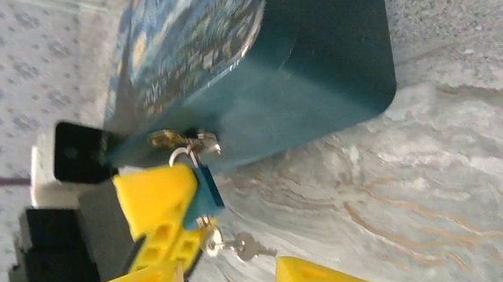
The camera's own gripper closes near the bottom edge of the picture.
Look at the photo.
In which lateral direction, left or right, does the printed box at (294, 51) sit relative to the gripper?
To center on the printed box at (294, 51), the arm must translate right.
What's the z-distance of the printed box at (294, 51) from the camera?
Measured from the camera, the printed box at (294, 51) is 107 mm away.
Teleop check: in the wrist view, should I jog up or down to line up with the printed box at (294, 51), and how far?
In the eye-in-hand camera, the up/down gap between the gripper's aim and the printed box at (294, 51) is 53 mm up.
